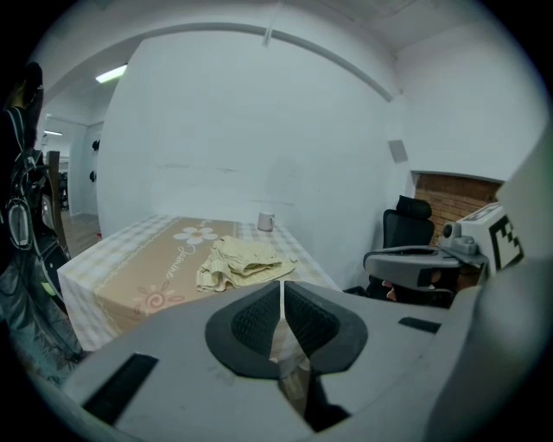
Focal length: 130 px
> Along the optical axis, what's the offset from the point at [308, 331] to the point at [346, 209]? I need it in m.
~0.847 meters
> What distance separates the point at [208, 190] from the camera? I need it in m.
~0.647 meters
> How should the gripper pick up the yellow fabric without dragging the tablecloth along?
Pinch a raised fold of the yellow fabric and lift it straight up, keeping the fingertips clear of the tablecloth.
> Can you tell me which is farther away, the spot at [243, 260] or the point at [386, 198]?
the point at [386, 198]
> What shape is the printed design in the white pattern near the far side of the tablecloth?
It is shaped like a flower with rounded petals.
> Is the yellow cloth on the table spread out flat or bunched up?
The yellow cloth is bunched up in a loose heap.
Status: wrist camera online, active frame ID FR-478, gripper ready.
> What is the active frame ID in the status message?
The active frame ID is FR-478.
